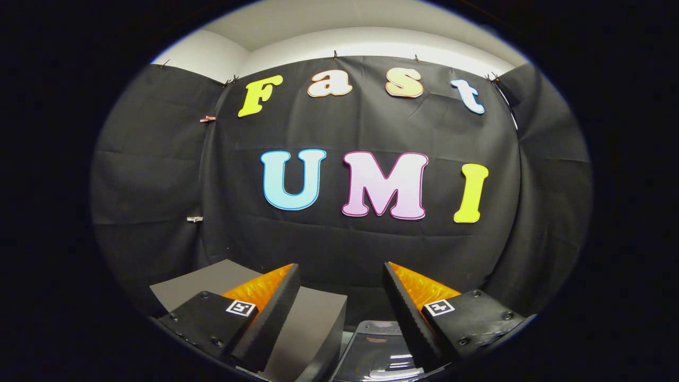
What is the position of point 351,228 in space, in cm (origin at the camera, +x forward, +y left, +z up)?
(73.6, -3.0, -17.0)

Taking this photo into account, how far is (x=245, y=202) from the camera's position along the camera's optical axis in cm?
79.3

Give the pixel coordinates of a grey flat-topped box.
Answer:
[313, 323]

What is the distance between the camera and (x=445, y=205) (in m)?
0.67

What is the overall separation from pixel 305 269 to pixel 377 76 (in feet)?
3.97

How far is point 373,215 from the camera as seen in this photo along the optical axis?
2.365ft

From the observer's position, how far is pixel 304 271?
77.0 cm

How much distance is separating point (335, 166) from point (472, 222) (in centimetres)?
73.2

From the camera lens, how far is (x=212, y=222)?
786mm

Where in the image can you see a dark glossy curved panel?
(379, 353)

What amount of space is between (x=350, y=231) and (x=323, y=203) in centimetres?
18.5

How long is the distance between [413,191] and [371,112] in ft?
1.50

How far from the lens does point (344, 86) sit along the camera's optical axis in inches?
27.51

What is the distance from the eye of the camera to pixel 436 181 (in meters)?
0.67

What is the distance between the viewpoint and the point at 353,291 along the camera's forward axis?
73.2 centimetres

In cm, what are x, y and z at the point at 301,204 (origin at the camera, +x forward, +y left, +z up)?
(76.0, 19.5, -5.2)
